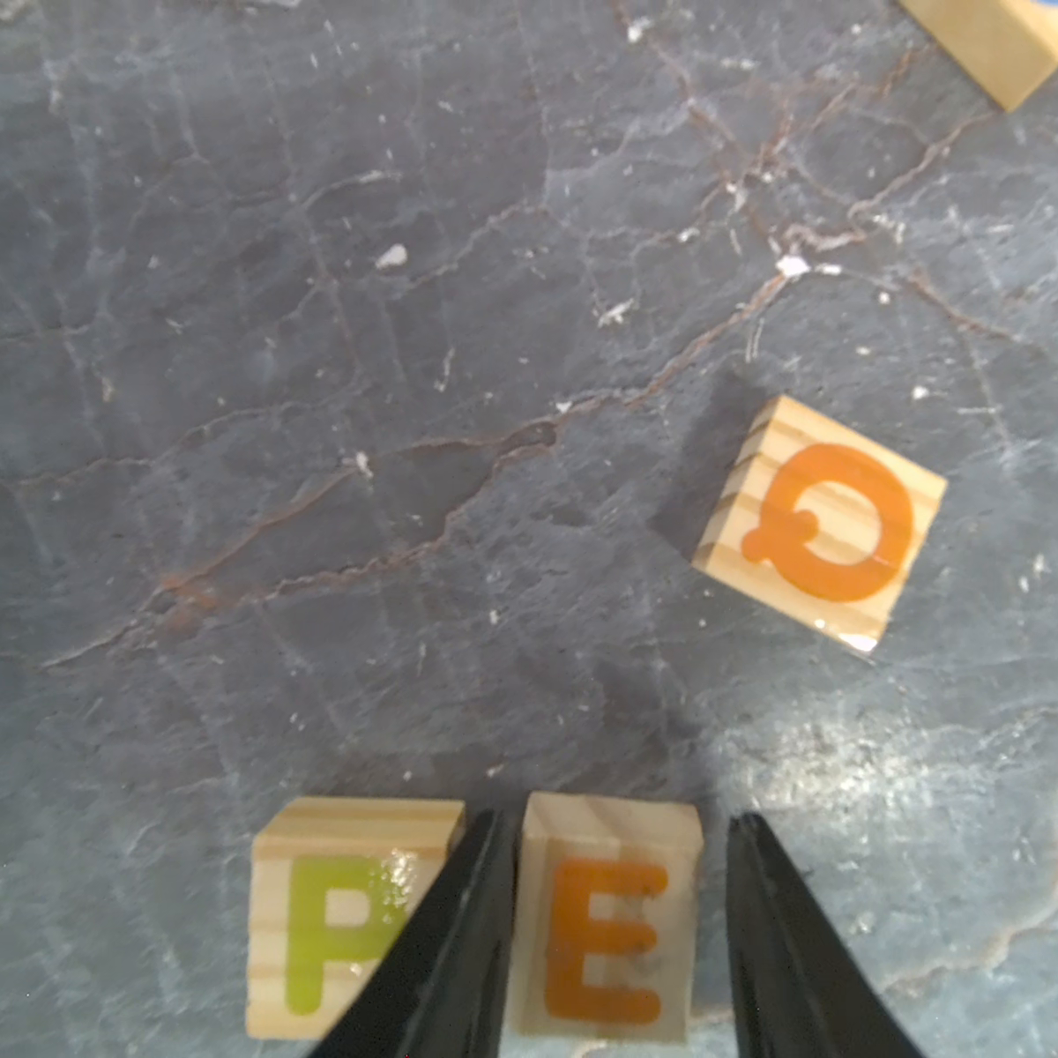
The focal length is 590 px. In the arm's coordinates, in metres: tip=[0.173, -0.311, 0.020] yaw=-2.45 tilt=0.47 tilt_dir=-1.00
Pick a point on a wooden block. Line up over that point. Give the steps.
Wooden block: at (609, 857)
Where the gripper would land: (614, 848)
Offset right in the image ≈ -0.001 m
Offset up in the image ≈ -0.001 m
Image right, in the arm's axes = (cos(yaw), sin(yaw)) = (cos(-2.45), sin(-2.45)) = (-0.770, -0.638)
Image up, in the arm's axes = (-sin(yaw), cos(yaw)) = (0.638, -0.770)
Move = offset right × image right + offset up × image up = -0.001 × (-0.770, -0.638) + (-0.001) × (0.638, -0.770) = (0.000, 0.001) m
Target = tip + move = (0.173, -0.311) + (0.000, 0.001) = (0.173, -0.310) m
Length of the move = √(0.000² + 0.001²) = 0.001 m
Already lined up (within 0.02 m)? 0.001 < 0.02, so yes
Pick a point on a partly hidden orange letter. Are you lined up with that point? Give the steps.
Partly hidden orange letter: at (580, 935)
Where the gripper would land: (614, 848)
Offset right in the image ≈ -0.005 m
Offset up in the image ≈ -0.011 m
Image right, in the arm's axes = (cos(yaw), sin(yaw)) = (cos(-2.45), sin(-2.45)) = (-0.770, -0.638)
Image up, in the arm's axes = (-sin(yaw), cos(yaw)) = (0.638, -0.770)
Move = offset right × image right + offset up × image up = -0.005 × (-0.770, -0.638) + (-0.011) × (0.638, -0.770) = (-0.003, 0.012) m
Target = tip + move = (0.173, -0.311) + (-0.003, 0.012) = (0.170, -0.299) m
Length of the move = √((-0.003)² + 0.012²) = 0.012 m
Lined up (within 0.02 m)? 0.012 < 0.02, so yes
